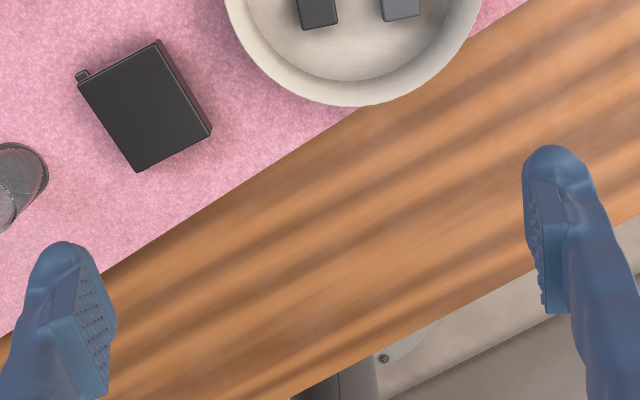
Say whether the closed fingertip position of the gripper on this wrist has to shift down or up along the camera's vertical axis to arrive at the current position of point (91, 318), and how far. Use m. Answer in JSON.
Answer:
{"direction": "down", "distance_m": 0.020}

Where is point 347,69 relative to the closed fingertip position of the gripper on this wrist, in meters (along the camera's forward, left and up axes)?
(0.223, -0.022, 0.101)

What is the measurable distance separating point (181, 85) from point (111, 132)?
57 mm

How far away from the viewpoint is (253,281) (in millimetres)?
485

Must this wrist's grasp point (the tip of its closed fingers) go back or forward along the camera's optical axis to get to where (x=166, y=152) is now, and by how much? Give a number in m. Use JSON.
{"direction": "forward", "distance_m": 0.224}

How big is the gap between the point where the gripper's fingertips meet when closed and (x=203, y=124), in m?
0.24

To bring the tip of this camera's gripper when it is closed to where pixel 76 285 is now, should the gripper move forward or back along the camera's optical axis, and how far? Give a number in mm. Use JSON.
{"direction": "back", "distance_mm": 24}

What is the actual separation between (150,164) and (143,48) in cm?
7.8

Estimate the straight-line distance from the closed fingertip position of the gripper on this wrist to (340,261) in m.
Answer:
0.30

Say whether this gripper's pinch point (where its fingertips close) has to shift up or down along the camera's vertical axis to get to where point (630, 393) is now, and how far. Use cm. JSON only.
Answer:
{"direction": "down", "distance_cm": 1.7}

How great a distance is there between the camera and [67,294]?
14.9cm

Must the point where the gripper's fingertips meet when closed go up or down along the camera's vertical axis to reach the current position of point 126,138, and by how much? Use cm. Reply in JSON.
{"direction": "up", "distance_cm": 5.3}

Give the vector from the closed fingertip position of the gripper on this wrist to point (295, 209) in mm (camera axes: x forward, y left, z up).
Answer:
(281, 16, 5)

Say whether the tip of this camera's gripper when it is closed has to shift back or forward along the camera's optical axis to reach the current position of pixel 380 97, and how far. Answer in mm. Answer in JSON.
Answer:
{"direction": "forward", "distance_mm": 200}

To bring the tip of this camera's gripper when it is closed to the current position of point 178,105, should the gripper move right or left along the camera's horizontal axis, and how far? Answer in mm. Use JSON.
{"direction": "left", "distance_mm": 91}

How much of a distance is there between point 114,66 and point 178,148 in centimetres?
6.6

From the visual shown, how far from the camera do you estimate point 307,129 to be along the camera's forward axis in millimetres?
419

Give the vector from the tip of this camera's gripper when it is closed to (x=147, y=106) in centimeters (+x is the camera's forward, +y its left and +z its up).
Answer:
(21.1, 11.1, 7.4)

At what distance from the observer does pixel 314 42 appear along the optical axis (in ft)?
1.28

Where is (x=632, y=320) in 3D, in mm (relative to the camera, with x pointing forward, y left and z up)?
(102, -54, -21)
